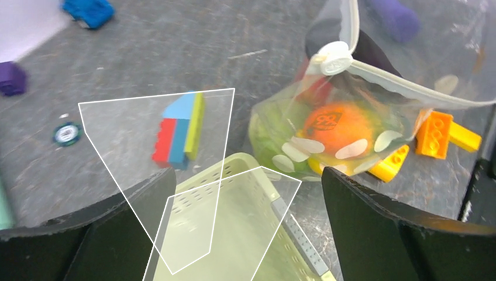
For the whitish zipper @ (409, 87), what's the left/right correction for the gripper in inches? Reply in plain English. 3.8 inches right or so.
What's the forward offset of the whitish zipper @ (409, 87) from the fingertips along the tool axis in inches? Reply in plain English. Estimated 1.5 inches.
